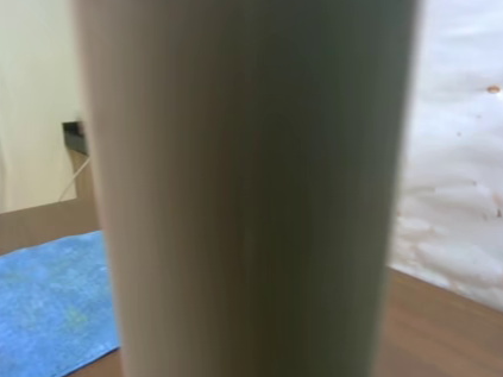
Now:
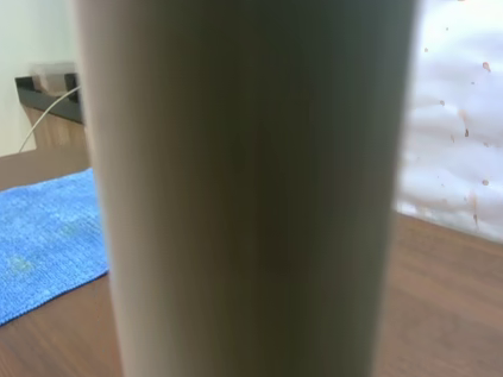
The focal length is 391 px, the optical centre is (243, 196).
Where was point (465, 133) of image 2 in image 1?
[497, 214]
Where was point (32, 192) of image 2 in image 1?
[83, 242]
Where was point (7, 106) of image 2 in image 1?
[53, 150]
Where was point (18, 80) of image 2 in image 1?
[64, 124]
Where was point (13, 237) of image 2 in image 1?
[68, 288]
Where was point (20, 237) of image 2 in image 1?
[75, 288]
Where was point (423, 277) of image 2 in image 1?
[458, 355]
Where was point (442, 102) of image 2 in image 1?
[475, 183]
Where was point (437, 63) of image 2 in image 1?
[469, 147]
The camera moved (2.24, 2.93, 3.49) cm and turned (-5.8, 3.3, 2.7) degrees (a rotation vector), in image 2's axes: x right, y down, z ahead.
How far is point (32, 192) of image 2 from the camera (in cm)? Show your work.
Match in image 1: (83, 242)
Lens distortion: small
Corrected for the turn = (83, 242) rotated by (5.8, -3.3, -2.7) degrees = (59, 211)
Parallax in x = 59 - 32 = 27 px
Pixels from centre = 59 - 243 = -184 px
Depth = (focal length · move right - pixels from centre · move ahead) / parallax = (391 · 2.24 - (-184) · 3.49) / 27 = (875.84 - (-642.16)) / 27 = 1518 / 27 = 56.2 cm
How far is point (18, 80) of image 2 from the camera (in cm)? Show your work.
Match in image 1: (64, 124)
Lens distortion: small
Corrected for the turn = (64, 124) rotated by (5.8, -3.3, -2.7) degrees = (27, 89)
Parallax in x = 27 - 18 = 9 px, too small to triangulate
Estimated depth ≈ 138.1 cm
